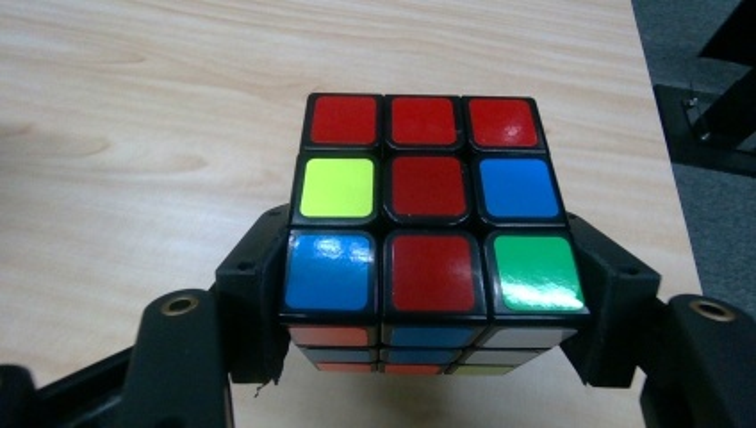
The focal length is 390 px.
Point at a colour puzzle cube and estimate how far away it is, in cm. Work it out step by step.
Location: (432, 280)
Edges: (289, 232), (570, 237)
Size in the image = sqrt((570 - 289)^2 + (237 - 232)^2) = 281 px
True size: about 5.2 cm
Depth = focal length * true size / size in the image = 390 * 5.2 / 281 = 7.2 cm
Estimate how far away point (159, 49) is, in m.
0.227
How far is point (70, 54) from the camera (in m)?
0.221
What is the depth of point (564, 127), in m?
0.205
